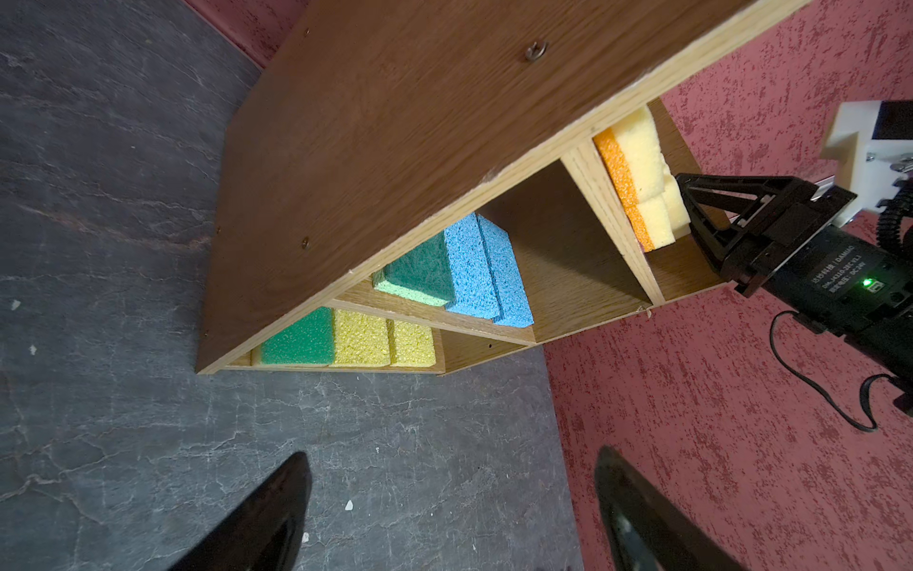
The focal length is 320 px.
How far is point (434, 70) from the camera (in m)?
0.152
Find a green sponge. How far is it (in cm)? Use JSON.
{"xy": [413, 278], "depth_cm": 22.8}
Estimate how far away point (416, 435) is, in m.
0.432
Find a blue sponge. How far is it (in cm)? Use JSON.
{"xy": [515, 316], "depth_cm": 35.8}
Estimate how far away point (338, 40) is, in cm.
22.6
